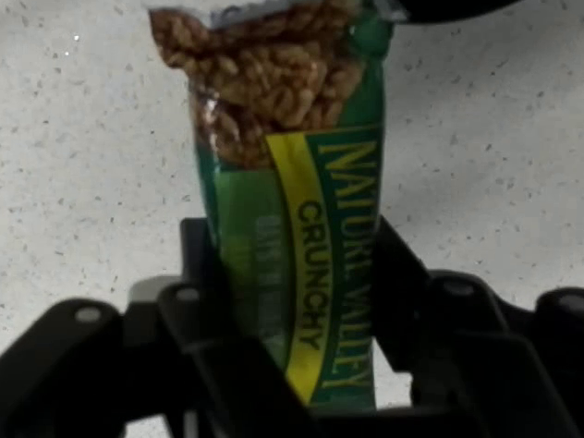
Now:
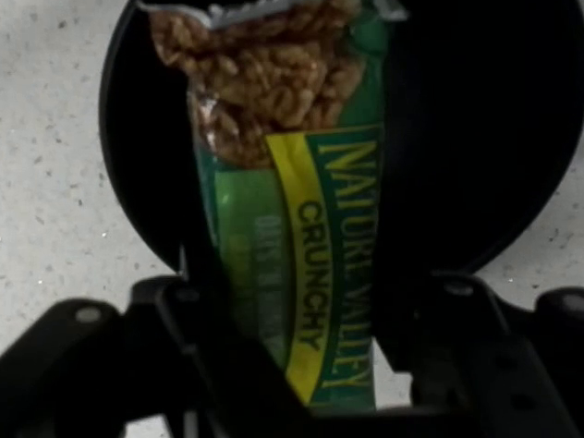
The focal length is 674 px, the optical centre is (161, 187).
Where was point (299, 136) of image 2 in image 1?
moved
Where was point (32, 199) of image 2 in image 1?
out of view
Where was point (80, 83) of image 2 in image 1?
out of view
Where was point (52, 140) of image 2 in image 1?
out of view
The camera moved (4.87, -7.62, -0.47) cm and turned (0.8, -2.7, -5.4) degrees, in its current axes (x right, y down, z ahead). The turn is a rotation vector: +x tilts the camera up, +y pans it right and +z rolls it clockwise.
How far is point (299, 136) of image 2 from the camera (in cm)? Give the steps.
Match in image 1: it moved, so can't triangulate
Depth by eye ≈ 13.4 cm
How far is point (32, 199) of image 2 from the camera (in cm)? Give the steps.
Match in image 1: out of view, so can't triangulate
Depth by eye ≈ 25.6 cm
